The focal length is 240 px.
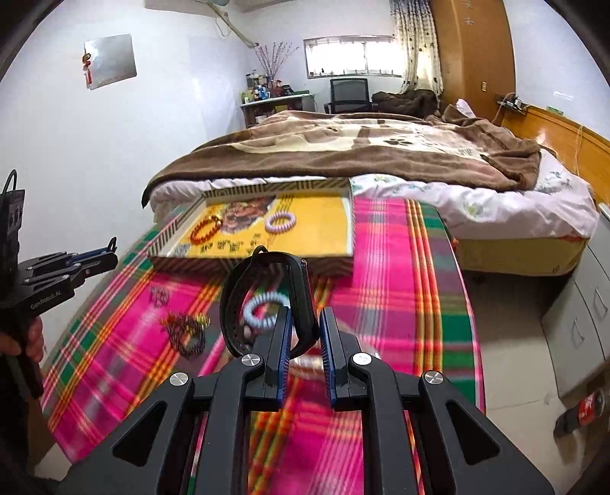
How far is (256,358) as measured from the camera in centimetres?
7.7

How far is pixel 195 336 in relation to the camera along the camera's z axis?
0.787ft

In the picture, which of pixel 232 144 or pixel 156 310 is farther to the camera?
pixel 232 144

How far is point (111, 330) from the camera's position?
0.817 ft

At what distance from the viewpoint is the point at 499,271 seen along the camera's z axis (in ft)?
1.833

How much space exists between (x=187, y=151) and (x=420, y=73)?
2500 millimetres

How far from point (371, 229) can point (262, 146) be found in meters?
0.777

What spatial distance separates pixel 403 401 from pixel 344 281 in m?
0.222

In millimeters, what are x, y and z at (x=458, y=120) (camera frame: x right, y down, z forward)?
(1169, -1013, 1255)

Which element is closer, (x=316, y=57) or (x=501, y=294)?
(x=501, y=294)

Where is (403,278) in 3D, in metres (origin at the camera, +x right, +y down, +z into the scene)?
(0.124, 0.028, 0.272)

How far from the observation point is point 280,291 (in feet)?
0.932

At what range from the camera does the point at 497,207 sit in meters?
0.487

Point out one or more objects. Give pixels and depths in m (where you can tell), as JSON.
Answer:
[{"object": "black wristband", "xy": [232, 301], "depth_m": 0.134}, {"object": "dark beaded bracelet", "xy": [187, 331]}, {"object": "round table", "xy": [400, 266], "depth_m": 0.288}]

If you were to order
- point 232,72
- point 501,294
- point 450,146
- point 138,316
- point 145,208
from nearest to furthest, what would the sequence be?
point 138,316 → point 501,294 → point 450,146 → point 145,208 → point 232,72

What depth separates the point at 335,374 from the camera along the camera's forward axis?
7.1 centimetres

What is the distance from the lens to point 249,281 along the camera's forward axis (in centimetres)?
14.2

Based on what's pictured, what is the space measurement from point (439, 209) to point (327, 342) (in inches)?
22.77
